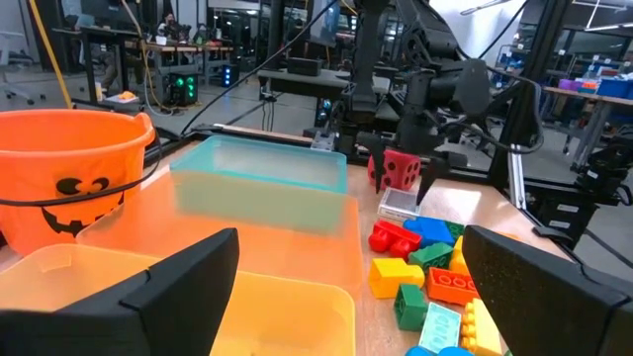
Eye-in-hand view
To aim at the small green brick at [409, 306], where should the TCP go, across and up or down? (in cm) Return JSON. Count right and down as positive.
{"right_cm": 7.6, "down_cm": 16.0}
What is the Euclidean distance from the gripper fingertips to the blue brick at [427, 226]? (in cm) Return JSON.
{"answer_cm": 37.4}
The small green brick at [409, 306] — depth? (in cm) Return JSON.
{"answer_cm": 30.4}
